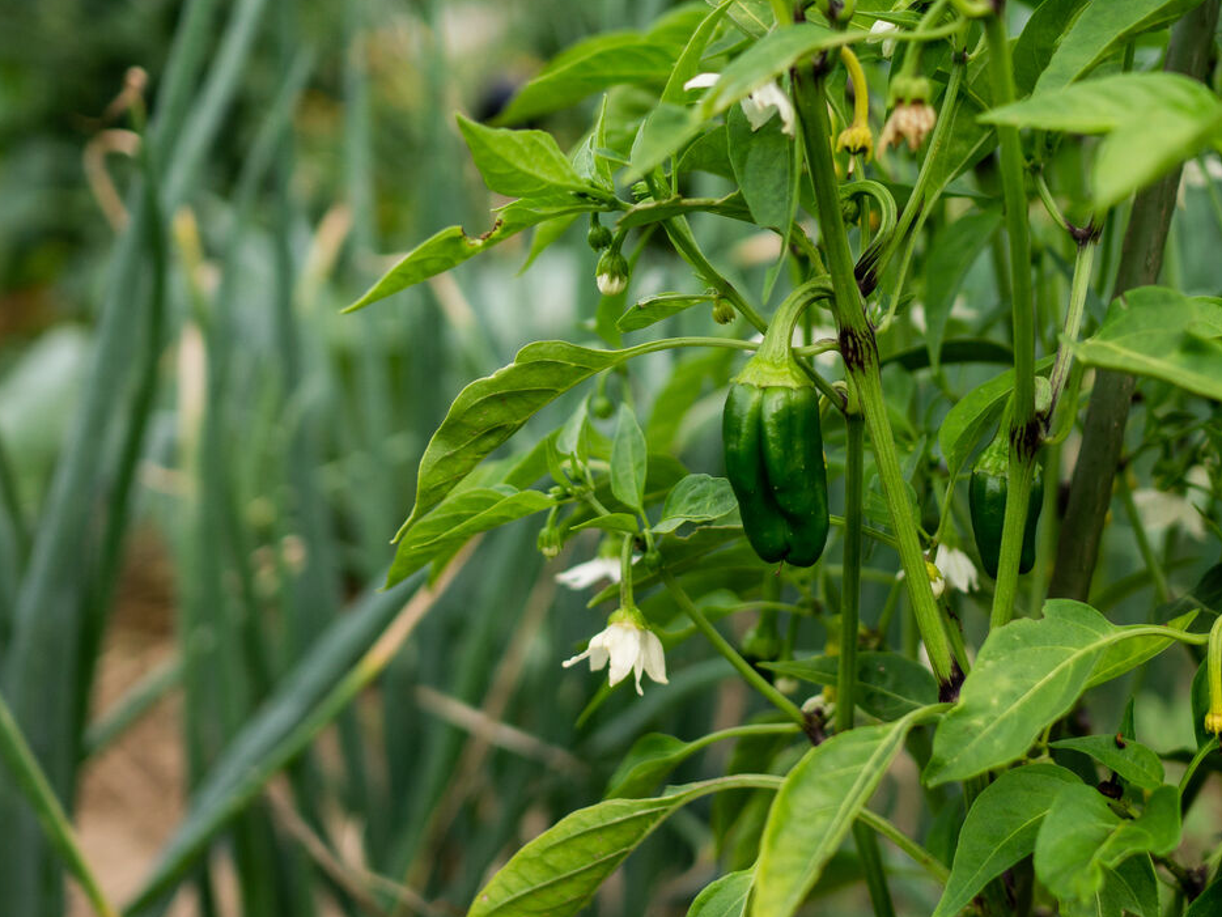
Q: Can you estimate how long the green chili pepper @ (779, 450) is (inches)? No need to be exact. Just the number.
A: 2
Q: Would you mind estimating how wide the green chili pepper @ (779, 450) is (inches)? No need to be exact. Just the number.
A: 1
